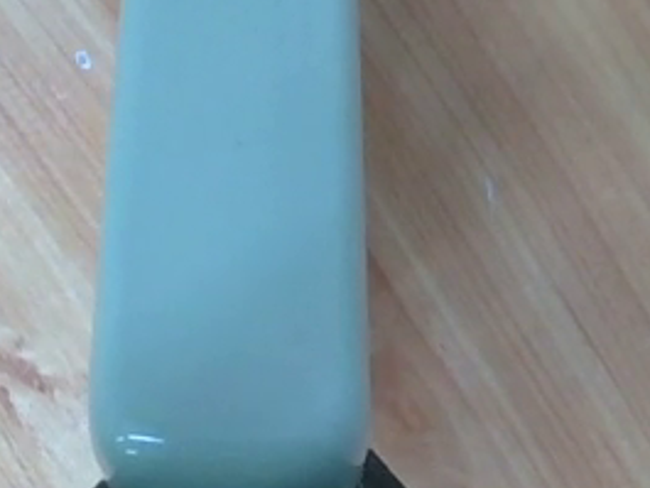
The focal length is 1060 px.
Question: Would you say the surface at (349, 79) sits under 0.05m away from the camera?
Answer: no

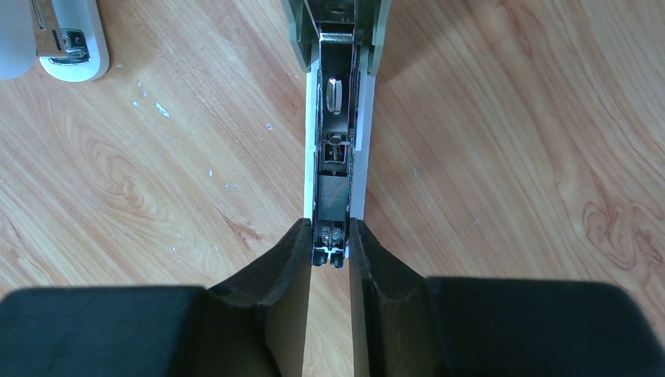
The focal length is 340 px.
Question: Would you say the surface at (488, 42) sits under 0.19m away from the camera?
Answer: yes

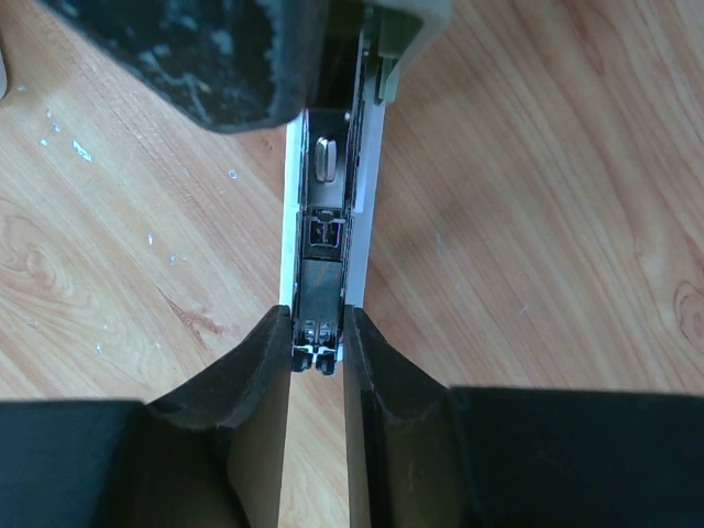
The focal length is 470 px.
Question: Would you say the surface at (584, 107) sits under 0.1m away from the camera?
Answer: no

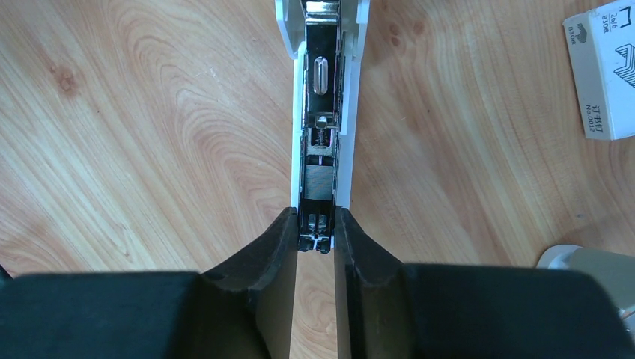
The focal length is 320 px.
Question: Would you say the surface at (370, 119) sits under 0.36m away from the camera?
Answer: yes

